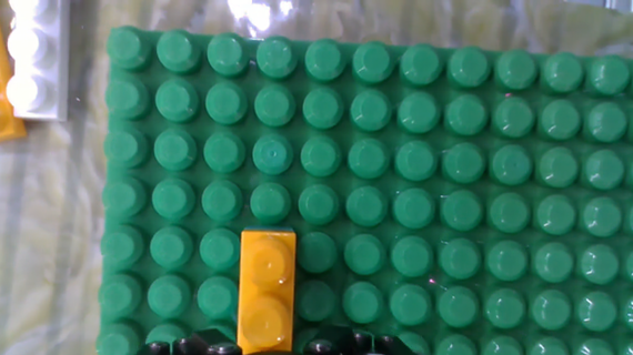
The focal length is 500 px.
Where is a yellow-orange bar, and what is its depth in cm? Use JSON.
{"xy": [268, 261], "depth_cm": 26.4}
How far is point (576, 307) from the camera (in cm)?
33.3
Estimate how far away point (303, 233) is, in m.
0.328
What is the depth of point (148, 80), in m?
0.325
